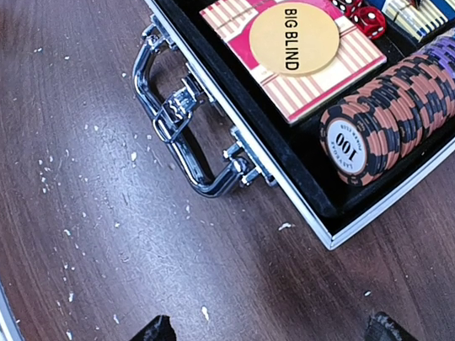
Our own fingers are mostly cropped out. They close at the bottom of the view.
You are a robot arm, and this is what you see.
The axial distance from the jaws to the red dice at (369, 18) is 0.108m.
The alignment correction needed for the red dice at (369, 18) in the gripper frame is 0.059m to the right and 0.116m up.
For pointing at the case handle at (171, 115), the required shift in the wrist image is up.
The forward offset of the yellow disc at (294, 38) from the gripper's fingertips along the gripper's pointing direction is 0.090m.
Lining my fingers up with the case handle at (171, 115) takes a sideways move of 0.053m to the left.
